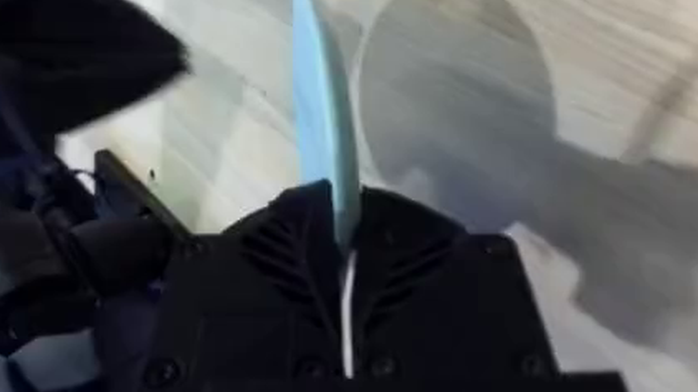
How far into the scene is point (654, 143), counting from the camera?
20.8 cm
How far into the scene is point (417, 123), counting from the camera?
27.7 cm
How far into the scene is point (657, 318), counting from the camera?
22.8 cm
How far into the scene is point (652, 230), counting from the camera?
21.8 cm
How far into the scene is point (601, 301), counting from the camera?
24.1 cm
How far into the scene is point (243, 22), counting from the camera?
34.5 cm
